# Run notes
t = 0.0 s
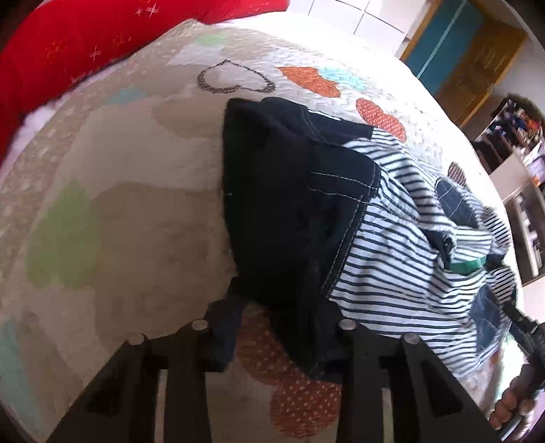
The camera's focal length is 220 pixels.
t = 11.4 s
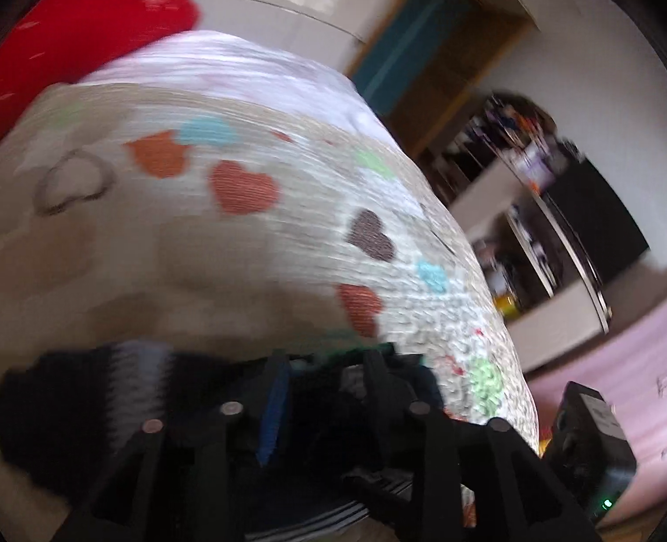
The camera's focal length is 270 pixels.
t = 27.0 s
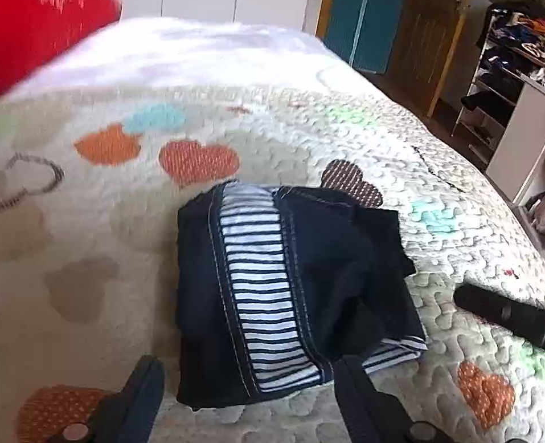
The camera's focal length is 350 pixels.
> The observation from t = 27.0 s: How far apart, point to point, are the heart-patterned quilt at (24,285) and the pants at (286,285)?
20.2 centimetres.
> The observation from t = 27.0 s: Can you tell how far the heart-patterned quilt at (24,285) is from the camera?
22.0 centimetres.
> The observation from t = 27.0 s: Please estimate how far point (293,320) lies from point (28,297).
19.7 centimetres.
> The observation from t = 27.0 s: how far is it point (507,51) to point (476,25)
36.8 centimetres.
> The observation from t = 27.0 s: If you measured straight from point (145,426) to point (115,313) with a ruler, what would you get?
15.6 centimetres.
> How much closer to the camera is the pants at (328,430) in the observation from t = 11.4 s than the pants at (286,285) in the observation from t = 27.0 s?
5.8 centimetres.
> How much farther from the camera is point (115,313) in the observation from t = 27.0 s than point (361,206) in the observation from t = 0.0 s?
9.0 centimetres.
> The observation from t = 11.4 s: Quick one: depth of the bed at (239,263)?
23.0 centimetres.
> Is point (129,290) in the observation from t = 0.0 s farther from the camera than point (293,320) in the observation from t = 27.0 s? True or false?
False.
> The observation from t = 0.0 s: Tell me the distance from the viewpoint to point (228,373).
9.2 centimetres.
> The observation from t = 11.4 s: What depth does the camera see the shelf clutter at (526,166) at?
146.9 centimetres.
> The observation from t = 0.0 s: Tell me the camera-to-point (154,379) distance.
5.7 centimetres.
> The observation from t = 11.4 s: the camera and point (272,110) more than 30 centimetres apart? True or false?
True.
